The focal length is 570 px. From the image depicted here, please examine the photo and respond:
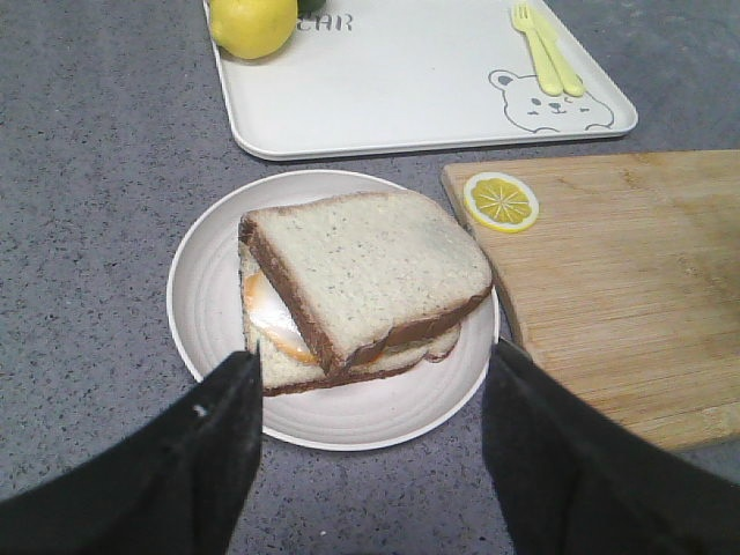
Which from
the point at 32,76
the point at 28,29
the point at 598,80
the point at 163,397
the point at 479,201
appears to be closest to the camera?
the point at 163,397

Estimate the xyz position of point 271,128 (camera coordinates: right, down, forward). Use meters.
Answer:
(-0.080, -0.098, 0.452)

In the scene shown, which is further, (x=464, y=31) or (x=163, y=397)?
(x=464, y=31)

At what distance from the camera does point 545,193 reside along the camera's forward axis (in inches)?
17.36

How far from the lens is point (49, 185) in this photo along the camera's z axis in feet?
1.260

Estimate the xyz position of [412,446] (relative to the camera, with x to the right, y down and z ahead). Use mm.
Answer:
(23, 108, 316)

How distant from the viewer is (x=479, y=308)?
0.359m

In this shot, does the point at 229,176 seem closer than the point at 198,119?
Yes

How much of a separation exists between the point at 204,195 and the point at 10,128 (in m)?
0.148

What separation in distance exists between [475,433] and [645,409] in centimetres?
10.3

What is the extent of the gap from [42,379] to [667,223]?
0.437m

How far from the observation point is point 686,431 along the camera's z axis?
0.334 meters

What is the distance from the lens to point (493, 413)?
108 mm

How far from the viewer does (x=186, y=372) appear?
0.320 meters

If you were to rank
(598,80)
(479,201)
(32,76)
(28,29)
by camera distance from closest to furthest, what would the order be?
(479,201) → (32,76) → (28,29) → (598,80)

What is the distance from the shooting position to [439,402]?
32.0 centimetres

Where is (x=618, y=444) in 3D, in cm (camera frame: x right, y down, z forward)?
(3.4, 2.6, 7.8)

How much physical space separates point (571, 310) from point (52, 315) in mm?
317

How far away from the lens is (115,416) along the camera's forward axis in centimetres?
29.8

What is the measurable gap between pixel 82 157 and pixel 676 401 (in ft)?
1.388

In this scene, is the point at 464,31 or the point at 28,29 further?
the point at 464,31

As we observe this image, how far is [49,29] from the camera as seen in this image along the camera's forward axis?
488mm
